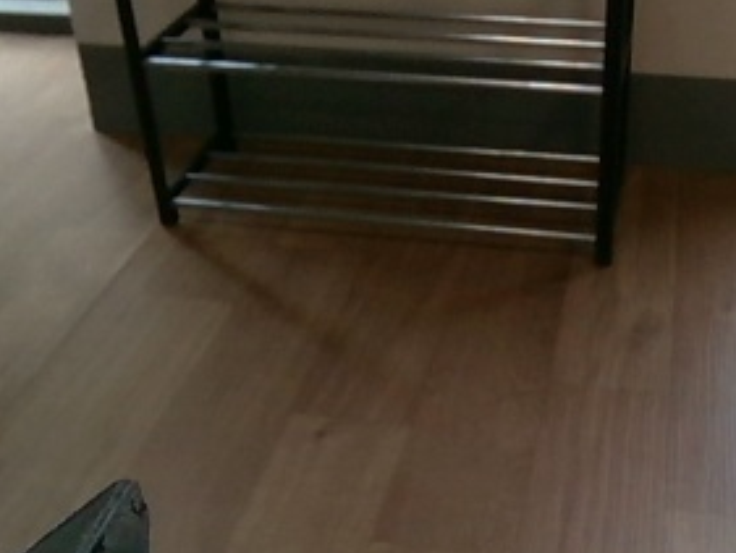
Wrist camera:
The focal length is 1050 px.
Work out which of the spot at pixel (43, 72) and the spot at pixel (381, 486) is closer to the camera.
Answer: The spot at pixel (381, 486) sits closer.
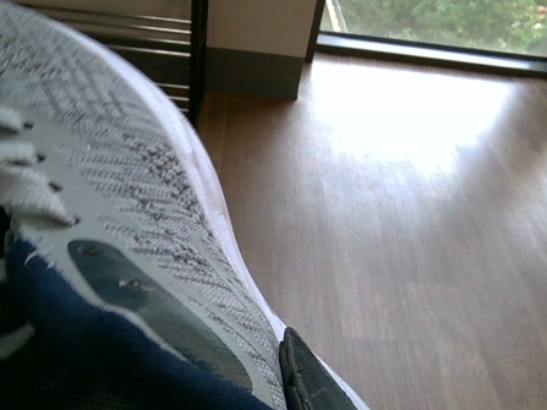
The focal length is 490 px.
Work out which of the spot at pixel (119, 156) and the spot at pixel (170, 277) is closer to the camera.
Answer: The spot at pixel (170, 277) sits closer.
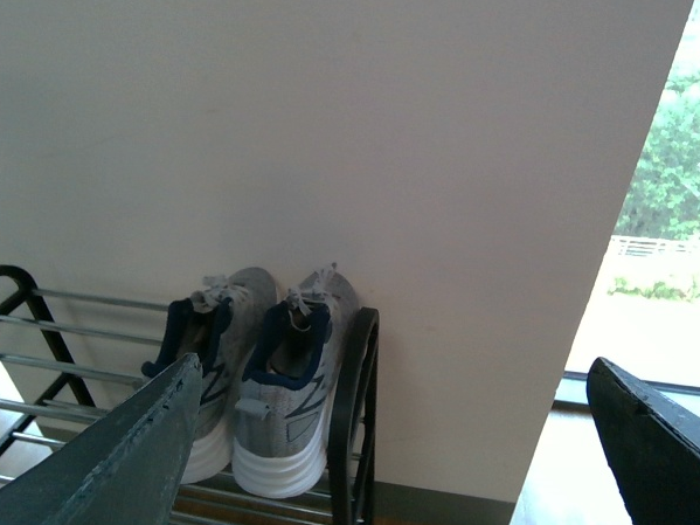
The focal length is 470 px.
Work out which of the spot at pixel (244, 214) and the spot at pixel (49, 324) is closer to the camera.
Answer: The spot at pixel (244, 214) sits closer.
